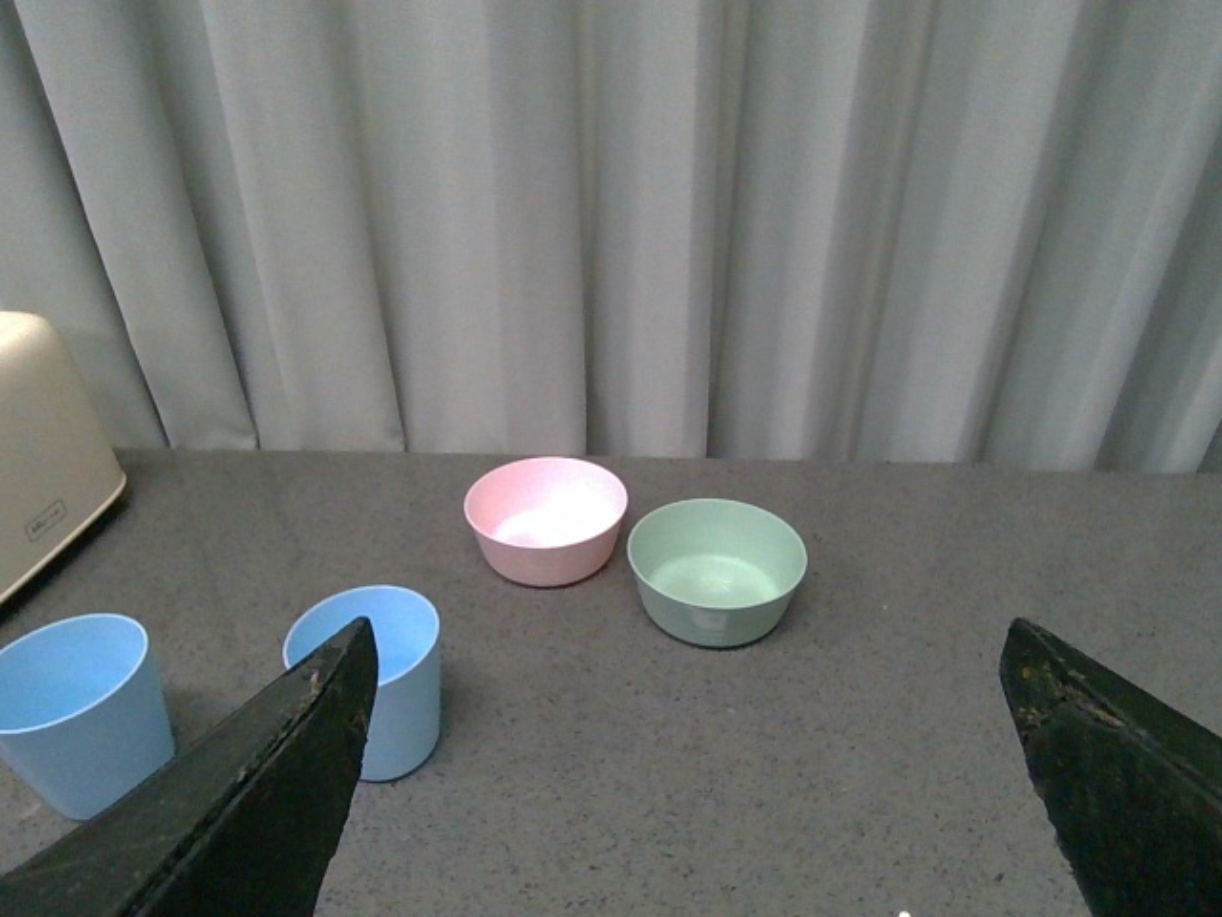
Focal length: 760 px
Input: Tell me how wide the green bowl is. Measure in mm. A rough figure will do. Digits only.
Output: 116
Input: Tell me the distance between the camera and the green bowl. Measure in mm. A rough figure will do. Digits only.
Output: 564
